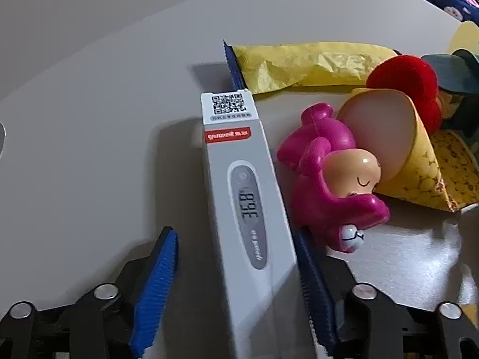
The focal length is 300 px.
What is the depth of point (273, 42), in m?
0.217
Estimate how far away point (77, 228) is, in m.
0.123
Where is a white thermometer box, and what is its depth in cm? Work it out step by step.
Position in the image: (260, 271)
Endpoints: (223, 285), (297, 273)
Span in pixels = √((297 - 223)² + (285 - 273)²) = 75 px
True span ≈ 2.4 cm
Distance from the camera = focal length × true span / span in pixels = 300 × 2.4 / 75 = 9.6 cm
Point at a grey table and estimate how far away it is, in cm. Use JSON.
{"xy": [67, 150], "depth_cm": 14.8}
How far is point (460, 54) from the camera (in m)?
0.144
